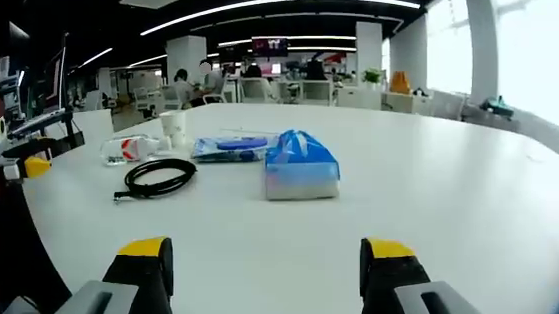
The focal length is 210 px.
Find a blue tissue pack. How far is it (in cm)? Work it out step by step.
Pixel: (301, 168)
Edge pixels: (265, 165), (338, 165)
Size in pixels = 338 - 265 = 73 px
Physical size: about 10.0 cm
Distance = focal length * physical size / size in pixels = 210 * 10.0 / 73 = 28.8 cm
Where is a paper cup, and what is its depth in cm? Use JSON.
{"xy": [173, 120], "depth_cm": 51.5}
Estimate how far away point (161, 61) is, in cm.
523.8
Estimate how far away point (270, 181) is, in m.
0.28
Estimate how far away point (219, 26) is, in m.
5.16
